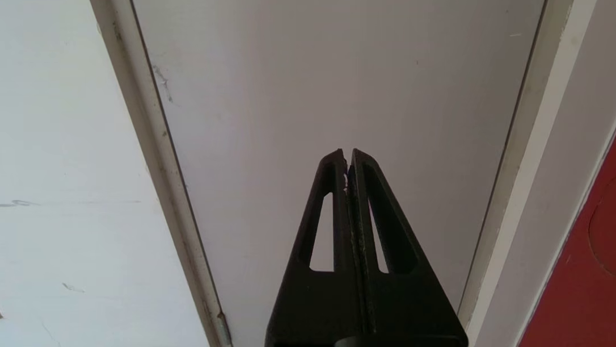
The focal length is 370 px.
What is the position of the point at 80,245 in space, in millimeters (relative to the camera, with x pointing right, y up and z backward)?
(-411, -130, -670)

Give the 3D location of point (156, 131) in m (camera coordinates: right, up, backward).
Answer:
(-0.233, 0.064, -0.571)

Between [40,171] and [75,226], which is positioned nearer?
[40,171]

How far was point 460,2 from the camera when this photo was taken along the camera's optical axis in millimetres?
461

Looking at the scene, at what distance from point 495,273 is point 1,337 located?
42.70 inches

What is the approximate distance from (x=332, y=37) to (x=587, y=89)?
34.2cm

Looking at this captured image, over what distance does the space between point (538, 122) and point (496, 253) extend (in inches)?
10.33

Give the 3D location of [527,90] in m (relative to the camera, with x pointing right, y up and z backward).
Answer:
(0.315, 0.119, -0.521)

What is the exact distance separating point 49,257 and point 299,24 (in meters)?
0.625

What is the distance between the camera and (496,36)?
482 mm

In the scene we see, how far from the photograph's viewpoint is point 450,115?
21.38 inches

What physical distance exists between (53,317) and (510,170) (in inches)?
37.86

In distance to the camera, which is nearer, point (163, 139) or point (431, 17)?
point (431, 17)

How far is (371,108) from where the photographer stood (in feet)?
1.772

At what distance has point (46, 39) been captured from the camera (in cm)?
46.7

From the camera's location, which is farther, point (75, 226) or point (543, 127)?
point (75, 226)

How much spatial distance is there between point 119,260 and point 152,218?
0.447 ft

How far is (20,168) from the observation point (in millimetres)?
578

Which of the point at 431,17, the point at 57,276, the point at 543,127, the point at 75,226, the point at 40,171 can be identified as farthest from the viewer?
the point at 57,276

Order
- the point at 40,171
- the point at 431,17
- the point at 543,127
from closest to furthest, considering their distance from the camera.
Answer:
1. the point at 431,17
2. the point at 543,127
3. the point at 40,171

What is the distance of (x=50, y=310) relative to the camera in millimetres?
785

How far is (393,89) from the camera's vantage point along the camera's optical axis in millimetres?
524

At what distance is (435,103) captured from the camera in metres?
0.534
